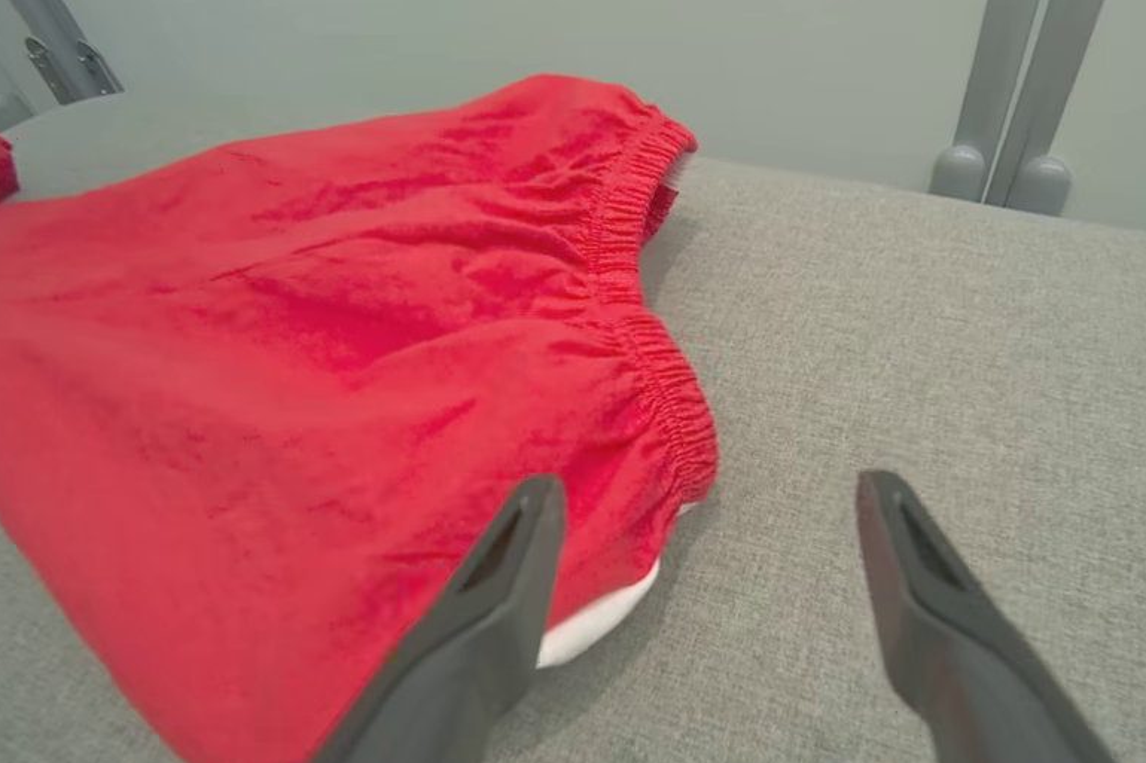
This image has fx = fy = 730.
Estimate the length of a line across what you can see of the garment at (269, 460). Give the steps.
Real size ≈ 18.8 cm
Edge pixels: (9, 532), (678, 349)
Apparent size = sqrt((678 - 9)^2 + (532 - 349)^2) = 694 px
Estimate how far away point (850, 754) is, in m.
0.179
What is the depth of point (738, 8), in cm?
56.9
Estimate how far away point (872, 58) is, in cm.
56.5
